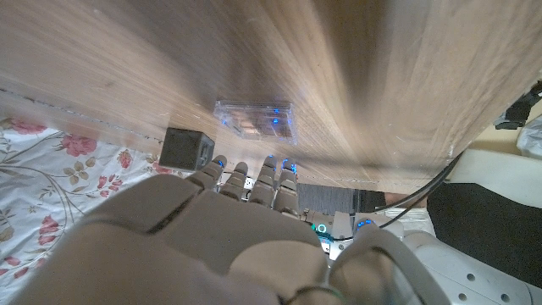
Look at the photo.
Looking through the camera, pixel 205,67 is about 4.9 inches away.
Of pixel 378,182 and pixel 240,127, nearest the camera position is pixel 240,127.
Between pixel 304,36 and pixel 275,125, the more distant from the lens is pixel 275,125.
Seen from the camera, pixel 389,41 lies at a depth of 3.4 inches.
Relative to the camera, pixel 81,74 sits at a depth of 6.3 inches.
A straight line from pixel 81,74 to pixel 304,36 would be 7.5 inches long.
The real-world distance between pixel 205,67 and pixel 240,127 is approximately 3.5 inches.
